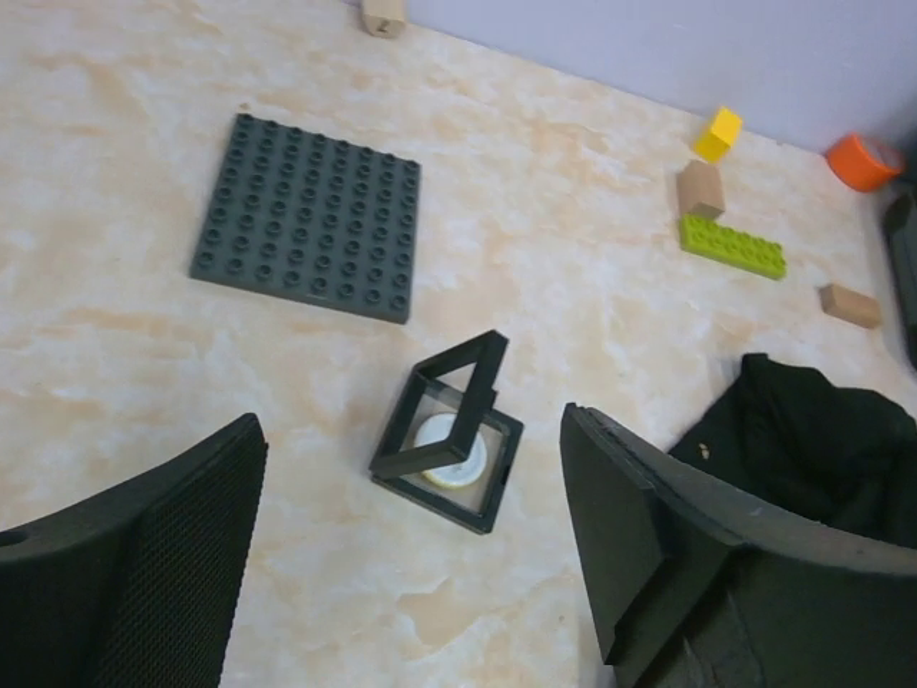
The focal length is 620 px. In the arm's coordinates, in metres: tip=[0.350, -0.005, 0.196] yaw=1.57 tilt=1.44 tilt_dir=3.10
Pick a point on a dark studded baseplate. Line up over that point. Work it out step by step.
Dark studded baseplate: pixel (305, 240)
Going straight down, the gripper lands at: (308, 577)
Offset right in the image ≈ -0.023 m
Offset up in the image ≈ 0.187 m
Image right, in the arm's axes = (cos(yaw), sin(yaw)) = (cos(1.57), sin(1.57)) = (0.001, 1.000)
Image up, in the arm's axes = (-sin(yaw), cos(yaw)) = (-1.000, 0.001)
Move = offset right × image right + offset up × image up = -0.023 × (0.001, 1.000) + 0.187 × (-1.000, 0.001) = (-0.187, -0.023) m
Target = tip + move = (0.350, -0.005) + (-0.187, -0.023) = (0.163, -0.028) m
Distance to move = √((-0.187)² + (-0.023)²) = 0.188 m
Lined up before the move (within 0.02 m)? 0.188 ≥ 0.02, so no
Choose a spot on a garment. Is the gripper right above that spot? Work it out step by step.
Garment: pixel (817, 445)
Going straight down, the gripper lands at: (308, 577)
Offset right in the image ≈ 0.304 m
Offset up in the image ≈ 0.089 m
Image right, in the arm's axes = (cos(yaw), sin(yaw)) = (cos(1.57), sin(1.57)) = (0.001, 1.000)
Image up, in the arm's axes = (-sin(yaw), cos(yaw)) = (-1.000, 0.001)
Move = offset right × image right + offset up × image up = 0.304 × (0.001, 1.000) + 0.089 × (-1.000, 0.001) = (-0.089, 0.304) m
Target = tip + move = (0.350, -0.005) + (-0.089, 0.304) = (0.261, 0.299) m
Distance to move = √((-0.089)² + 0.304²) = 0.317 m
Lined up (within 0.02 m)? 0.317 ≥ 0.02, so no
